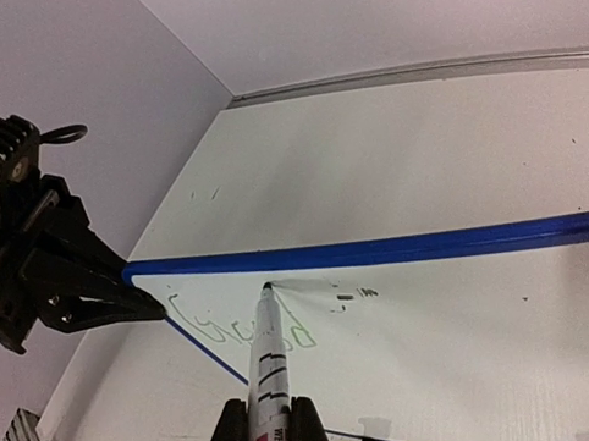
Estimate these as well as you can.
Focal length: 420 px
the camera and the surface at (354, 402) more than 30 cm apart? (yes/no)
No.
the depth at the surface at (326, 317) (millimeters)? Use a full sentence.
The camera sees the surface at (326, 317) at a depth of 153 mm.
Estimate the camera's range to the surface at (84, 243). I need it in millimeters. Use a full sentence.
From where the picture was taken, the surface at (84, 243) is about 213 mm away.
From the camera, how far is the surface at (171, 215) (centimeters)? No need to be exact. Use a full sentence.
Seen from the camera, the surface at (171, 215) lies at a depth of 69 cm.
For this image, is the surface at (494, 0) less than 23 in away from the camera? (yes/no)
Yes.
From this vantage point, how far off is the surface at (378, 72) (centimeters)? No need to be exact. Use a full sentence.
Measured from the camera, the surface at (378, 72) is 58 cm away.
